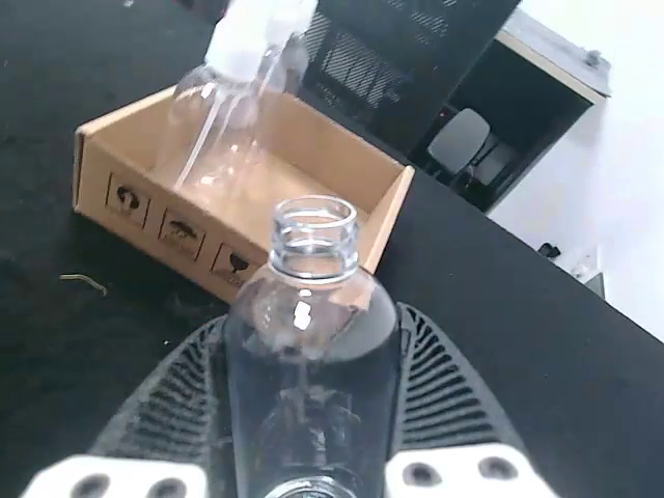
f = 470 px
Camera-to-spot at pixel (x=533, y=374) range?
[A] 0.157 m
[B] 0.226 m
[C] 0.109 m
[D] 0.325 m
D
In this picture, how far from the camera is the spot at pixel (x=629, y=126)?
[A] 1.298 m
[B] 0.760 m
A
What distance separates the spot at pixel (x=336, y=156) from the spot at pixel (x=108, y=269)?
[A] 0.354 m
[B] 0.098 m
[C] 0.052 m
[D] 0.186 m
D
